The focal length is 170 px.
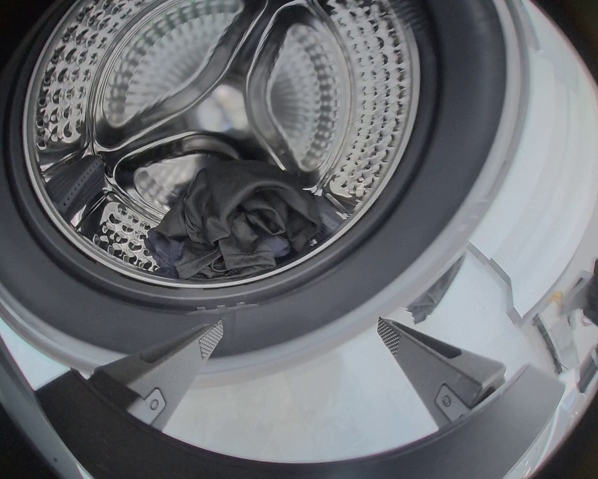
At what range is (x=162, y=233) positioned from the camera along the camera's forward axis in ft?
0.67

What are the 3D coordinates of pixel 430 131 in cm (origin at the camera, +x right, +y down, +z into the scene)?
(9.6, -7.9, 8.8)

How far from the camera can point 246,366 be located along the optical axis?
0.12m

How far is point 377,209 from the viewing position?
0.14 metres

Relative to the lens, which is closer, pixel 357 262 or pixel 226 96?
pixel 357 262

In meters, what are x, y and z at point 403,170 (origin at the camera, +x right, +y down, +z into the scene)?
(0.087, -0.057, 0.118)

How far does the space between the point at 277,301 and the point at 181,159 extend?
11.21 inches

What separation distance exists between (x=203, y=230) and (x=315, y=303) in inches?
5.12

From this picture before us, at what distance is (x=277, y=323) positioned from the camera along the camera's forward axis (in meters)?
0.13

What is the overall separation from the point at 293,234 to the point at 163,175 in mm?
276

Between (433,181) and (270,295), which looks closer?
(433,181)

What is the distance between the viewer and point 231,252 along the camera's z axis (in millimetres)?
158

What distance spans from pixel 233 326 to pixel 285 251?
9.4cm

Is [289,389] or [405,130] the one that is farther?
[289,389]

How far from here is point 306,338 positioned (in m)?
0.12

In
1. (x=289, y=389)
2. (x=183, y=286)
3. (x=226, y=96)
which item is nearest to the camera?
(x=183, y=286)

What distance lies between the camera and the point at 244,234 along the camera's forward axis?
0.17 meters

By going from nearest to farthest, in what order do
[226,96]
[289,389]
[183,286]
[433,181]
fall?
[433,181] < [183,286] < [226,96] < [289,389]

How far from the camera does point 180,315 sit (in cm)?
12.1

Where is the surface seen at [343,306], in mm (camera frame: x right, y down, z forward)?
(36, 54, 127)

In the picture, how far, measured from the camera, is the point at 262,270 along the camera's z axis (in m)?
0.17

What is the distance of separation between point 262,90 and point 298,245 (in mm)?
244
